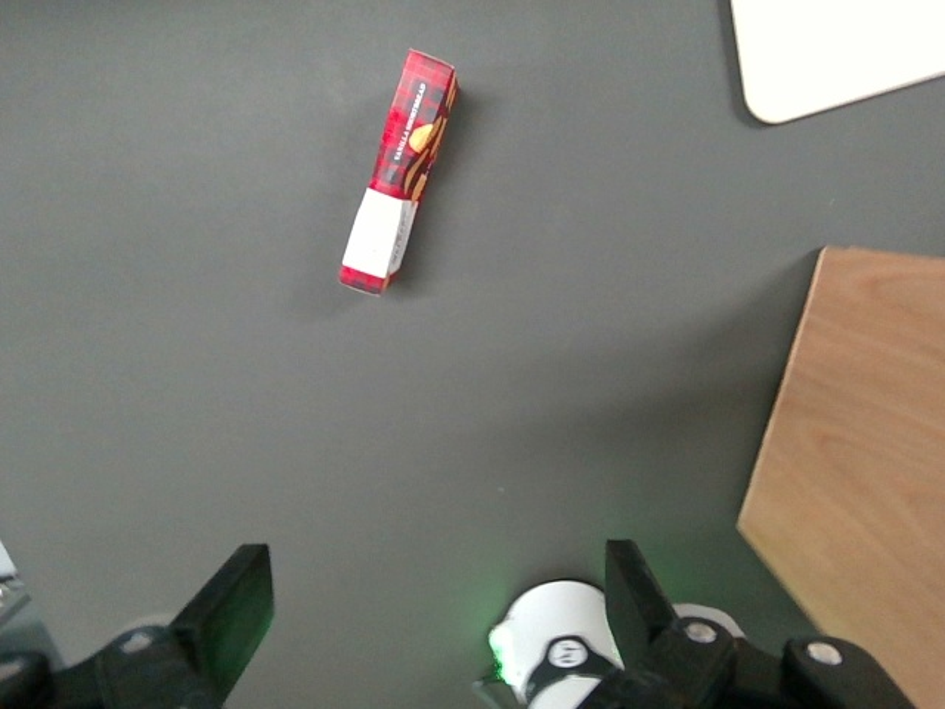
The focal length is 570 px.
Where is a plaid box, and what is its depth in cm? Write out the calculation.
Pixel: (424, 96)
Endpoints: (362, 290), (436, 60)
Span in pixels = sqrt((436 - 362)^2 + (290 - 60)^2) = 242 px
Actual span: about 21.0 cm
Depth = focal length * actual span / span in pixels = 570 * 21.0 / 242 = 49.5 cm
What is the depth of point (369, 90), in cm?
58.0
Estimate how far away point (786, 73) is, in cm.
57.1
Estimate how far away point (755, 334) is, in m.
0.654
